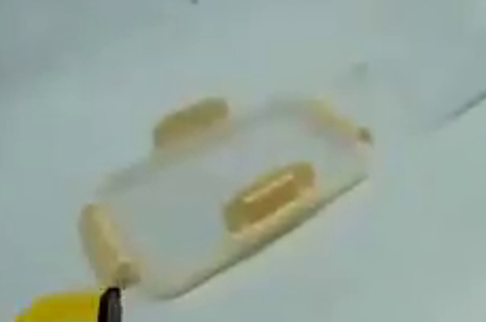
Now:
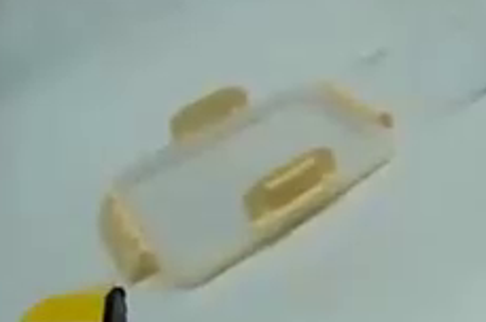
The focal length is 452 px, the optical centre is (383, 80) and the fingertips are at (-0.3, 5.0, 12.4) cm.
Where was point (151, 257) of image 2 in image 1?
[131, 267]
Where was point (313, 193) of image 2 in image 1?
[291, 207]
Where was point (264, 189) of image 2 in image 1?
[242, 202]
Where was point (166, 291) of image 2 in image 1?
[147, 301]
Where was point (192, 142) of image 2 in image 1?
[172, 154]
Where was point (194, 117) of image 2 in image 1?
[176, 128]
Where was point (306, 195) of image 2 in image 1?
[285, 209]
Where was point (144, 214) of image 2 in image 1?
[123, 224]
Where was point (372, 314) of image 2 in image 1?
out of view
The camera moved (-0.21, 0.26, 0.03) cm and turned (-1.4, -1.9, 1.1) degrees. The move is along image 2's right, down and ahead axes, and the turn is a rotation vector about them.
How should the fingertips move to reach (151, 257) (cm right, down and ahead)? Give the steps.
In image 1: (131, 267)
Lens distortion: too large to triangulate
Depth by eye: about 20.4 cm
Right of the camera: about -12.3 cm
Down from the camera: about 9.4 cm
From the fingertips = (right, down, depth) - fingertips = (-12.3, 9.4, 20.4) - (-0.3, 5.0, 12.4) = (-12.0, 4.4, 8.0) cm
If I closed now, would that point be between the fingertips? no
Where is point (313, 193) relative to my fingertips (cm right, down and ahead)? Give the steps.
In image 1: (291, 207)
Lens distortion: small
With the camera's turn undone = (291, 207) rotated by (1.4, 1.9, -1.1) degrees = (309, 196)
Disparity in x = 309 - 313 = -4 px, too small to triangulate
Depth by eye: about 24.6 cm
Right of the camera: about -3.9 cm
Down from the camera: about 6.4 cm
From the fingertips = (right, down, depth) - fingertips = (-3.9, 6.4, 24.6) - (-0.3, 5.0, 12.4) = (-3.6, 1.4, 12.2) cm
If I closed now, would that point be between the fingertips? no
